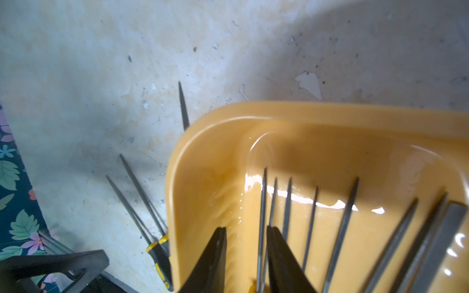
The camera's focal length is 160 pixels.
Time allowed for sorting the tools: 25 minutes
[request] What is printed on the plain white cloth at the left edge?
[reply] The cloth isn't plain white; it's dark with a floral pattern.
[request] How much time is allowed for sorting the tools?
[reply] 25 minutes
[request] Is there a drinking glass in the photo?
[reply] No, there is no drinking glass in view.
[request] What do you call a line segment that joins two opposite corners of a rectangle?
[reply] It is called a diagonal.
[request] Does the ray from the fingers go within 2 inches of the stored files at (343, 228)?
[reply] No.
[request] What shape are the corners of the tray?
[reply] The tray's corners are rounded.
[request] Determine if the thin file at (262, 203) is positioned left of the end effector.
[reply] No.
